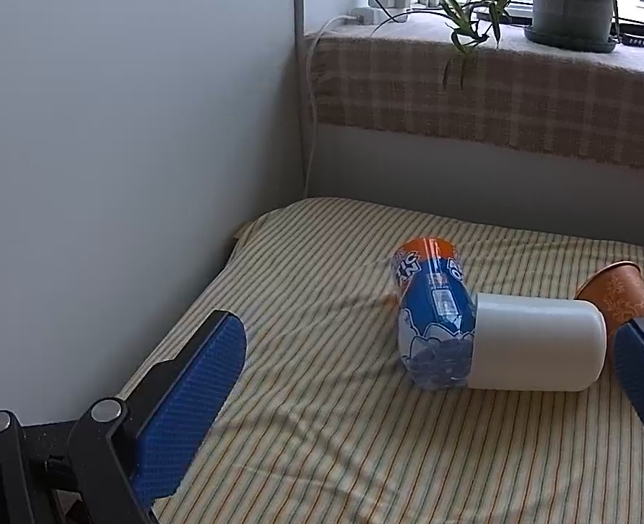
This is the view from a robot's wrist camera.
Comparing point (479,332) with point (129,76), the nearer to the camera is point (479,332).
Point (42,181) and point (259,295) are 23 centimetres apart.
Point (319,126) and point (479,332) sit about 46 centimetres from each other.
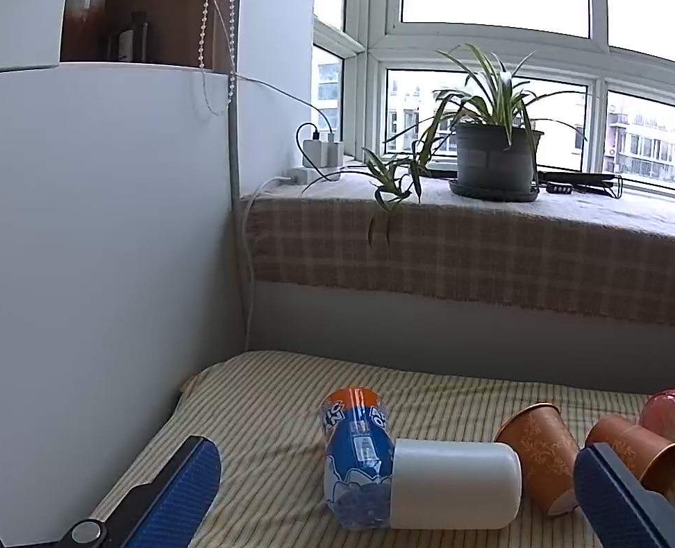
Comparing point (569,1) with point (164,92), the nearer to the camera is point (164,92).
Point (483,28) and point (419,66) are 23 centimetres apart.
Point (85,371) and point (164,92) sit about 34 centimetres from each other.
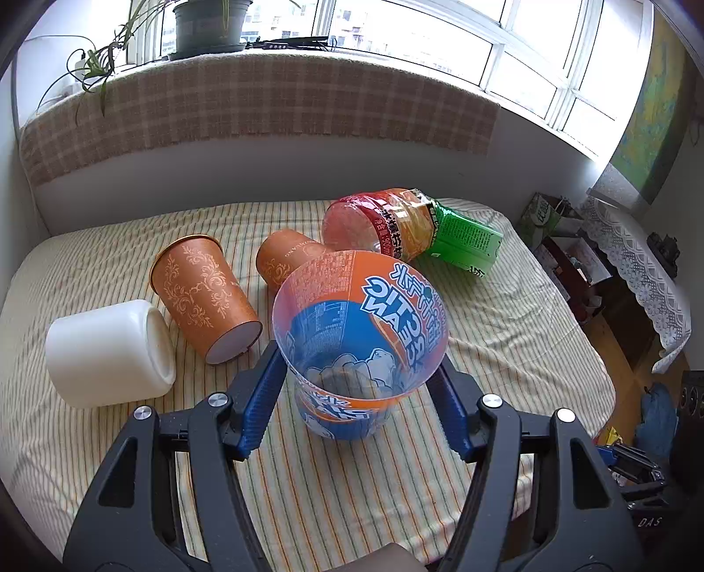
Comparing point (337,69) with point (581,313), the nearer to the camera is point (337,69).
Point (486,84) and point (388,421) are 156 centimetres apart.
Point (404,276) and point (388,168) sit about 40 centimetres from each other.
